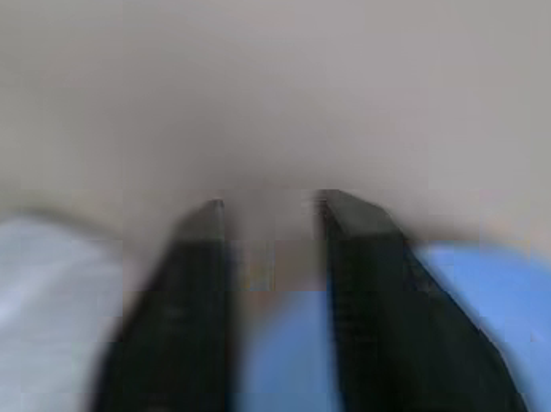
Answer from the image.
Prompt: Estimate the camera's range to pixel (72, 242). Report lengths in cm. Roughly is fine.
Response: about 18 centimeters

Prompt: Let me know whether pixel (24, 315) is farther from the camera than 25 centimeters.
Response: no

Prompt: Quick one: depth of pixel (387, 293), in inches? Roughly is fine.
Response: about 3 inches

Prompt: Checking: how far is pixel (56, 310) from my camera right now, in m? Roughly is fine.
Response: about 0.17 meters

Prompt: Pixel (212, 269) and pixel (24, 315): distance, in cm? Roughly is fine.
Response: about 11 centimeters

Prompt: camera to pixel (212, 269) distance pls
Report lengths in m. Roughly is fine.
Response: about 0.08 meters

